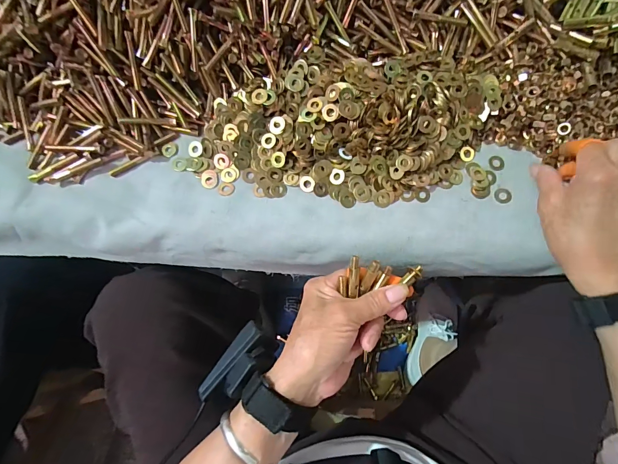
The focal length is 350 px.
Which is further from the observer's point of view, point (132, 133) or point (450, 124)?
point (132, 133)

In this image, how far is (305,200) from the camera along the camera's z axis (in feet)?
1.221

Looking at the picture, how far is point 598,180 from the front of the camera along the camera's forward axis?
264mm

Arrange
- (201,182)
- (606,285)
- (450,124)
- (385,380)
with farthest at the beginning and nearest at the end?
(385,380), (201,182), (450,124), (606,285)

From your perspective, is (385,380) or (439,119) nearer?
(439,119)

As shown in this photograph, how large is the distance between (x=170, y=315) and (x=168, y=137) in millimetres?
196

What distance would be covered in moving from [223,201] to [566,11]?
1.332ft

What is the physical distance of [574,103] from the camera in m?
0.346

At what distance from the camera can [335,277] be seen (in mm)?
307

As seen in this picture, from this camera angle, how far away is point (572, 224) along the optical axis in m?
0.277

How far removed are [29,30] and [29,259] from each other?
0.232 meters

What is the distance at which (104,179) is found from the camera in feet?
1.297

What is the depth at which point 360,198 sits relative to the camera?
36.8cm

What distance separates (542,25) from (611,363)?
0.344 metres

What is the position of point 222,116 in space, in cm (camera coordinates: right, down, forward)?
(-9.2, -12.5, 38.6)

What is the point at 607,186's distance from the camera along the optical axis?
10.21 inches

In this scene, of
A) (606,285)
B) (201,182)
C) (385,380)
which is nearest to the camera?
(606,285)

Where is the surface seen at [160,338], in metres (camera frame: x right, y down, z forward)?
(-0.151, 0.109, 0.371)

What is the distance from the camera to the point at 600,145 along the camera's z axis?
28.2 centimetres

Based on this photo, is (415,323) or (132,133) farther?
(415,323)

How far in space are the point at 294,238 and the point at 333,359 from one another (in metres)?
0.138

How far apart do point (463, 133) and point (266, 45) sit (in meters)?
0.225

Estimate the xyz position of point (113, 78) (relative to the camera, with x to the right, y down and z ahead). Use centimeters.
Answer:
(-20.3, -16.0, 38.1)
